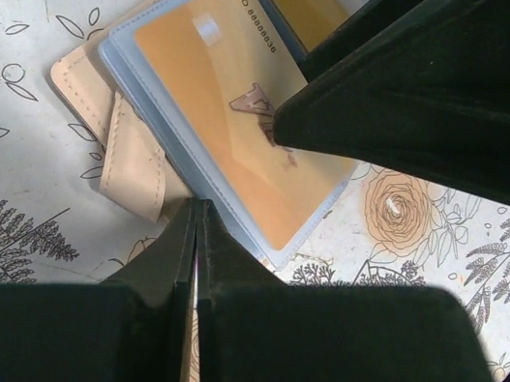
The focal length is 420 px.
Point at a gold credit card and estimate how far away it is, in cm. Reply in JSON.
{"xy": [212, 47], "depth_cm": 14.0}
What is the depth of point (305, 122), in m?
0.13
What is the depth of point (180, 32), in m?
0.14
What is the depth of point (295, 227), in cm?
14.8
